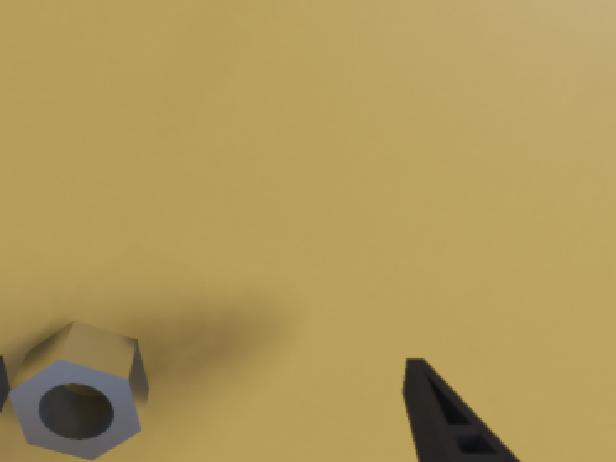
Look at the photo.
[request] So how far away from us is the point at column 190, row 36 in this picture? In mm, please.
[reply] approx. 112 mm
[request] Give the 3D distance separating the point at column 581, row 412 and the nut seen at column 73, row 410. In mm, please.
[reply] approx. 127 mm
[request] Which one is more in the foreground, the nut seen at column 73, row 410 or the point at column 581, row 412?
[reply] the nut seen at column 73, row 410
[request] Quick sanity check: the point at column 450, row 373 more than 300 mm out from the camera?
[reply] no
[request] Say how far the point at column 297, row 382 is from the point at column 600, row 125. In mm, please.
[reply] approx. 88 mm
